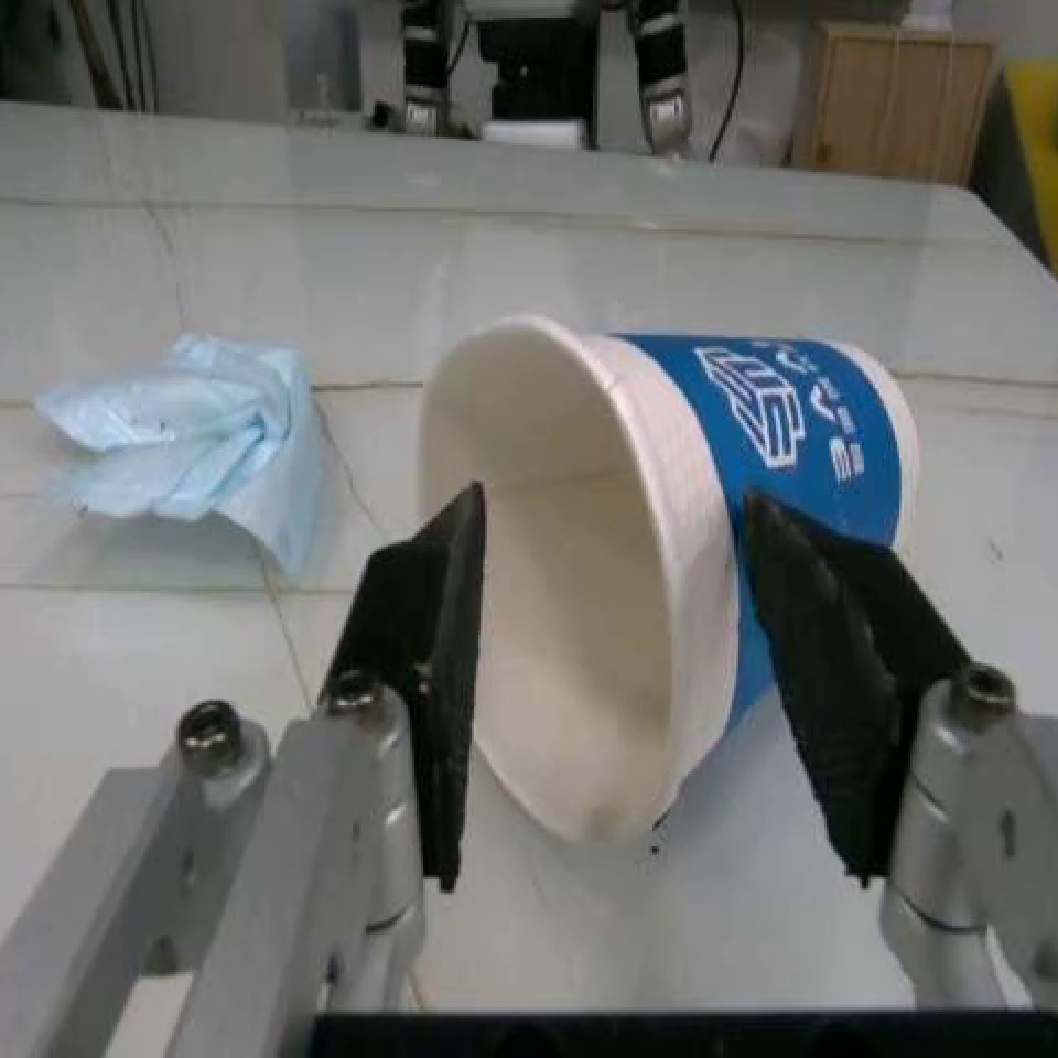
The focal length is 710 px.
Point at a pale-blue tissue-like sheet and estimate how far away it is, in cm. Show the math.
Pixel: (206, 430)
Opposite edges: (54, 422), (319, 467)
Apparent size = √((319 - 54)² + (467 - 422)²) = 269 px
True size ≈ 10.3 cm
Depth = focal length × true size / apparent size = 710 × 10.3 / 269 = 27.2 cm
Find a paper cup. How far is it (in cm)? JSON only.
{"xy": [613, 649], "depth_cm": 17.2}
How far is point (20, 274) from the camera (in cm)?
41.4
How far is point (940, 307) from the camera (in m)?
0.411
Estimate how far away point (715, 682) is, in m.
0.132
